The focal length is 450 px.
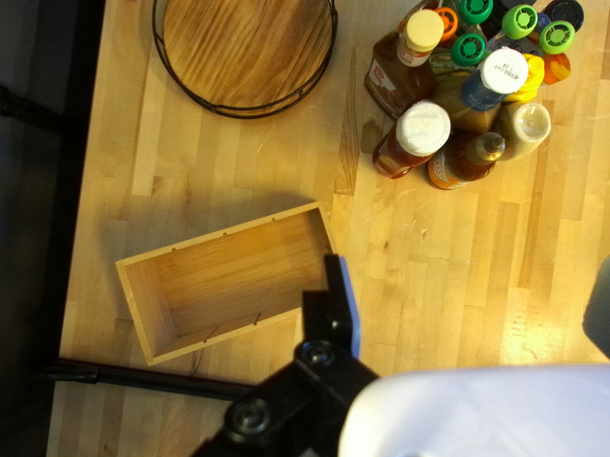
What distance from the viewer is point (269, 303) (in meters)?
0.608

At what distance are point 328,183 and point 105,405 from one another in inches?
17.37

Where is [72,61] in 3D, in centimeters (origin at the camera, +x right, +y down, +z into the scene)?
(-42.6, -30.7, 80.3)

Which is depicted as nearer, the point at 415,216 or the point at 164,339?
the point at 164,339

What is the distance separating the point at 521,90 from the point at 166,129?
0.447 metres

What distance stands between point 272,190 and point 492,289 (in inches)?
13.03

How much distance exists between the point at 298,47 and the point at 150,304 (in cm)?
38.7

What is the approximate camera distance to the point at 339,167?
0.621m

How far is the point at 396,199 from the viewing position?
62.0cm

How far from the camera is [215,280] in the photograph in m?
0.608

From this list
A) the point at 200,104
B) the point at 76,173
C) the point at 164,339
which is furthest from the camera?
the point at 76,173

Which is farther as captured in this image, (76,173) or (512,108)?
(76,173)

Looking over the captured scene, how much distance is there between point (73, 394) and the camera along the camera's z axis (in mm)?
607

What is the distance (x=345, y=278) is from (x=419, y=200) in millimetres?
515

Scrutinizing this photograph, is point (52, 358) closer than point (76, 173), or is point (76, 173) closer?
point (52, 358)

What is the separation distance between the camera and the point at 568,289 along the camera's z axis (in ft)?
2.030

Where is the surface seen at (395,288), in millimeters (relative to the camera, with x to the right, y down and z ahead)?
(124, 83, 617)

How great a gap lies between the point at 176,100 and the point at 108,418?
1.501 feet

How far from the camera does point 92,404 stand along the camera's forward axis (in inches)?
23.94

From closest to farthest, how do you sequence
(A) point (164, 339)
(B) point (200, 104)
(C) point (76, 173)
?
(A) point (164, 339)
(B) point (200, 104)
(C) point (76, 173)

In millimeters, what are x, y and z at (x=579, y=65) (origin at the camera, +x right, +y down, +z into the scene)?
(374, -222, 625)

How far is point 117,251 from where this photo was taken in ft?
2.025

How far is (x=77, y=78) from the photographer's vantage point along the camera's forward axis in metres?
0.807
